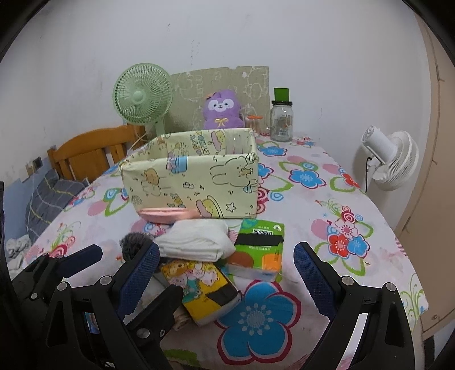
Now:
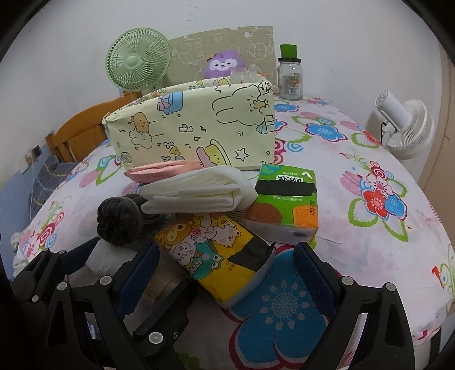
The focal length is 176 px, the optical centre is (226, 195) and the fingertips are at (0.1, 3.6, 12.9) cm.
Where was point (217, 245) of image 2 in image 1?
[201, 284]
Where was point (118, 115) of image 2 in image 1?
[133, 166]
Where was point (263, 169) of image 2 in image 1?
[243, 223]
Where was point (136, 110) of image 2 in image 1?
[148, 166]
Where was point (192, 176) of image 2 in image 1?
[190, 239]
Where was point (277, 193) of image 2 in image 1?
[252, 244]
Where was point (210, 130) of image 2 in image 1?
[207, 188]
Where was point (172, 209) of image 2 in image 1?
[176, 256]
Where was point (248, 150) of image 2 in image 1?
[236, 204]
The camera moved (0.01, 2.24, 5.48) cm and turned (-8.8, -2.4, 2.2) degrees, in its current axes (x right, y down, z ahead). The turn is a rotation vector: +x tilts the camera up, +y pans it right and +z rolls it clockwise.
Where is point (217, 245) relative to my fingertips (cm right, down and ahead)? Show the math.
Same point in image 1: (201, 284)
Lens distortion: too large to triangulate
Estimated depth ~ 10.4 cm
Right of the camera = (x - centre x) * depth / focal length = (217 - 226) * 10.4 / 176 = -0.5 cm
Down from the camera = (y - centre y) * depth / focal length = (245 - 195) * 10.4 / 176 = 3.0 cm
From the fingertips = (right, down, depth) - fingertips = (-0.5, 3.0, 10.4) - (0.1, 3.6, 12.9) = (-0.6, -0.6, -2.5) cm
Is that point where the fingertips would close? maybe
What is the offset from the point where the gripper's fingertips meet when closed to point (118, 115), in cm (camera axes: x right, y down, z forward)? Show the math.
Same point in image 1: (133, 166)
Lens distortion: too large to triangulate
Estimated depth ~ 15.2 cm
Right of the camera ~ -11.8 cm
Down from the camera ~ -8.8 cm
From the fingertips = (right, down, depth) - fingertips = (-11.8, -8.8, 15.2) - (0.1, 3.6, 12.9) = (-11.9, -12.4, 2.3) cm
Is that point where the fingertips would close? no
